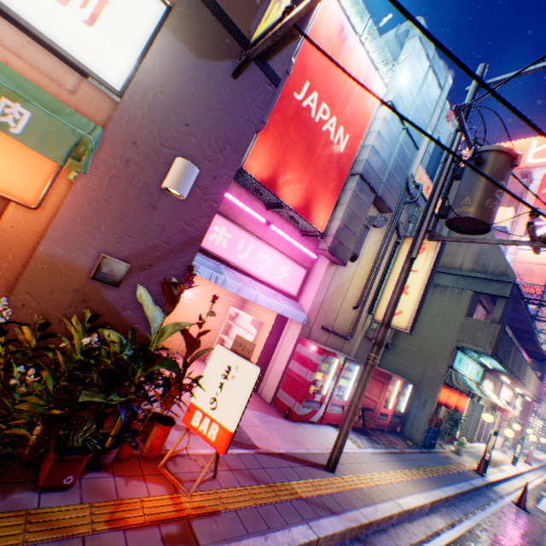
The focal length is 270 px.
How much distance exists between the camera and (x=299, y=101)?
6.51 meters

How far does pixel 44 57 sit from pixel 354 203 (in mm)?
6953

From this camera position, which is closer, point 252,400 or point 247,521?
point 247,521

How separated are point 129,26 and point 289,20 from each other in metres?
1.86

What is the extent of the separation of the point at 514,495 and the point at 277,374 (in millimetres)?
10807

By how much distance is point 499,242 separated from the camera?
5004 millimetres

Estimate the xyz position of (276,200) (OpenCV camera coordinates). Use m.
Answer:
(0.09, -1.78, 6.68)

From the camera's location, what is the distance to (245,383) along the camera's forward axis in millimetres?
3682

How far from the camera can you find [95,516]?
2.60 metres

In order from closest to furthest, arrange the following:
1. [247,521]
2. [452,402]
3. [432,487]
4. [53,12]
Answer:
1. [53,12]
2. [247,521]
3. [432,487]
4. [452,402]

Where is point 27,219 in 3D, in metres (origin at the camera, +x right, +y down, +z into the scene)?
(-2.72, -0.59, 3.03)

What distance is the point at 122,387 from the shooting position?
3.31m

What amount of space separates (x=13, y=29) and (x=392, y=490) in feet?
31.1

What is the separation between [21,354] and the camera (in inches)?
111

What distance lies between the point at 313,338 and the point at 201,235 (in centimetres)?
573

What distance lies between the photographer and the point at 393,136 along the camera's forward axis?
28.1ft

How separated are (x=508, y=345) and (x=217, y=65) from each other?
14616 mm

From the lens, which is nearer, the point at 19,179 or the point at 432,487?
the point at 19,179

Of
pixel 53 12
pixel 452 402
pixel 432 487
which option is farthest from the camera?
pixel 452 402

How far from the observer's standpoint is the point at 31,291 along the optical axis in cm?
293

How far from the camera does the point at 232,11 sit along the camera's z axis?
12.2ft

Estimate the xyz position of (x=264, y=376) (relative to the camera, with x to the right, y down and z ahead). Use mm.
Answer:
(-248, 3174, 8359)

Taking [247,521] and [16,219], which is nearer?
[16,219]
